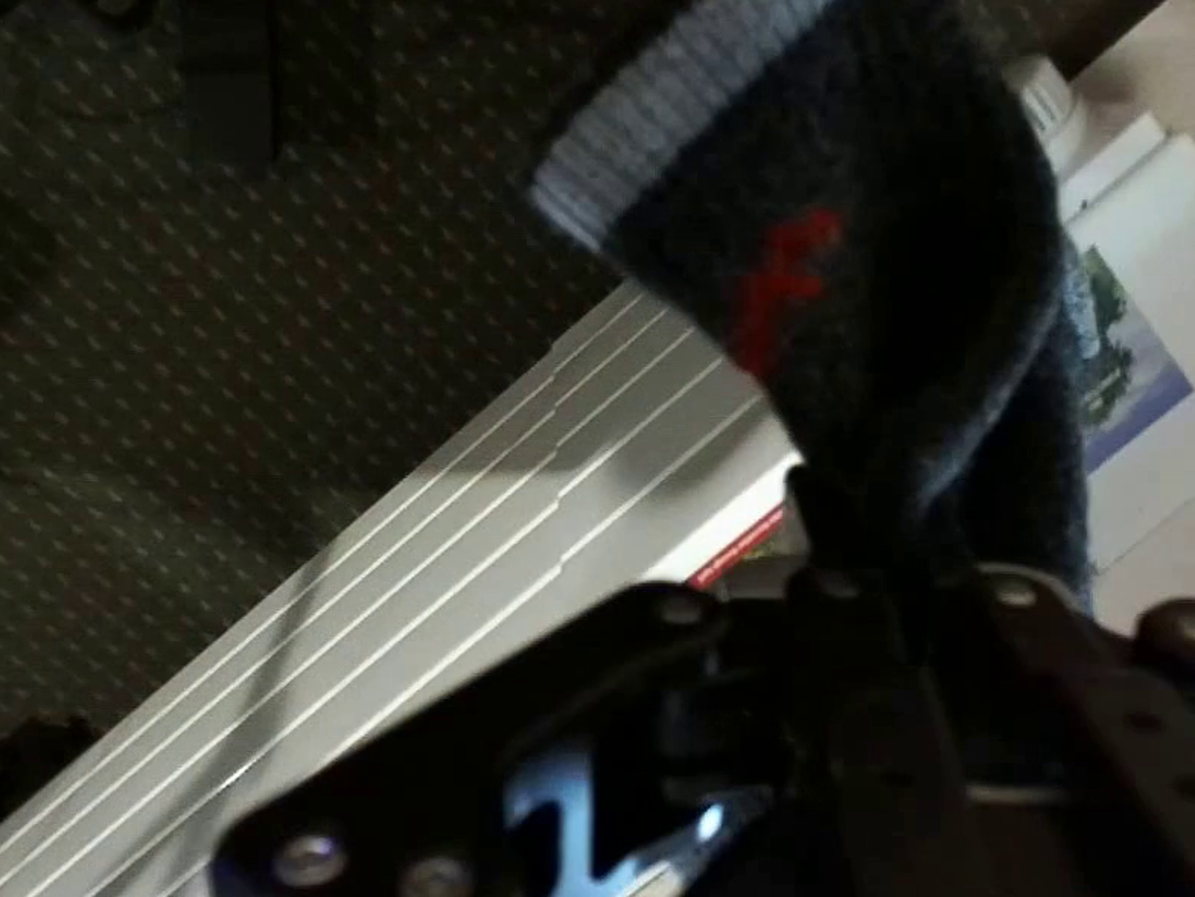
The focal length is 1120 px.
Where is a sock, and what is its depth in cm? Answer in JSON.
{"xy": [798, 168], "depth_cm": 14.6}
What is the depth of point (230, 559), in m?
1.115
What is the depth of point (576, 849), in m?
0.108
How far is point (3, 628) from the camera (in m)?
1.121
